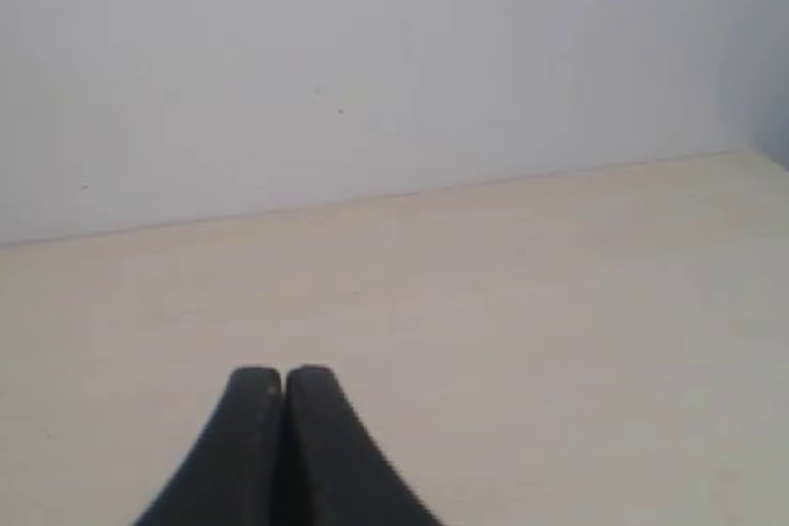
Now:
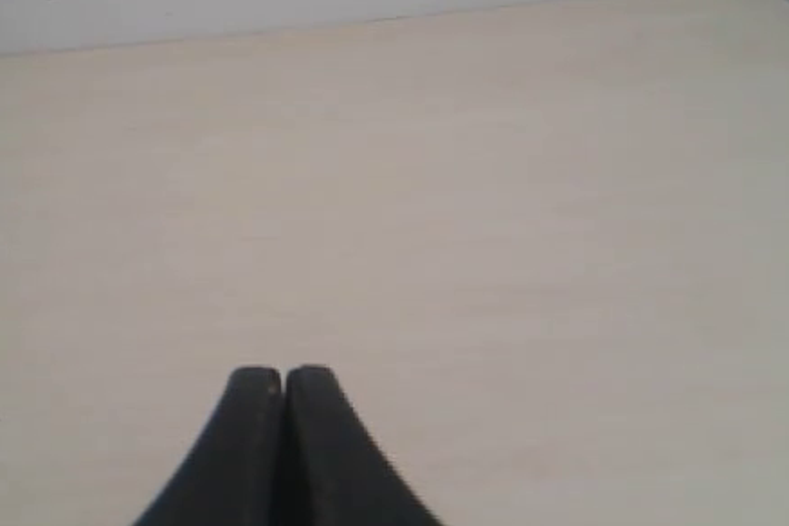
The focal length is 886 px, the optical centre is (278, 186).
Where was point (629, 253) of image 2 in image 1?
[647, 435]
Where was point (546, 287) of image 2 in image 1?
[568, 474]
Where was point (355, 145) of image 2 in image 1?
[375, 325]
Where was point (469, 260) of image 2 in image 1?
[491, 446]
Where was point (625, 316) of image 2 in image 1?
[648, 503]
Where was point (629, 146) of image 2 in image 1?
[641, 322]
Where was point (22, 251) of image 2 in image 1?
[57, 445]
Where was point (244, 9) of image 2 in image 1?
[265, 191]
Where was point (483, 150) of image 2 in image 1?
[499, 329]
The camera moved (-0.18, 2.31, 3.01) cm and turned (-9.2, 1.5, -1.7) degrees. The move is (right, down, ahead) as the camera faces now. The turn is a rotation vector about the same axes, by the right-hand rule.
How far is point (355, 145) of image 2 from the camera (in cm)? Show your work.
Same point in image 1: (375, 325)
Lens distortion: small
With the camera's turn undone = (375, 325) rotated by (9.2, -1.5, 1.7) degrees = (348, 184)
Parallax in y = 184 − 145 = 39 px
Pixels from centre = 184 − 186 = -2 px
Depth = (focal length × move down − pixels from centre × move ahead) ÷ parallax = (886 × 2.31 − (-2) × 3.01) ÷ 39 = (2046.66 − (-6.02)) ÷ 39 = 2052.68 ÷ 39 = 52.6 cm
